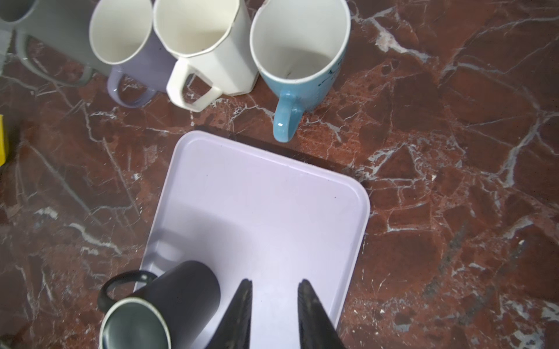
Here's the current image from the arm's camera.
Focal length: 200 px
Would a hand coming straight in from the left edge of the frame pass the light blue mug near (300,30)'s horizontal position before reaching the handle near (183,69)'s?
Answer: no
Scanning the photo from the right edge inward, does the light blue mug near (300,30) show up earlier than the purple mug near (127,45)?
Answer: yes
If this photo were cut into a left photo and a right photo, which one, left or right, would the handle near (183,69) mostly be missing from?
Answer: right
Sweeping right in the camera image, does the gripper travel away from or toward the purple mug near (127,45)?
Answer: away from
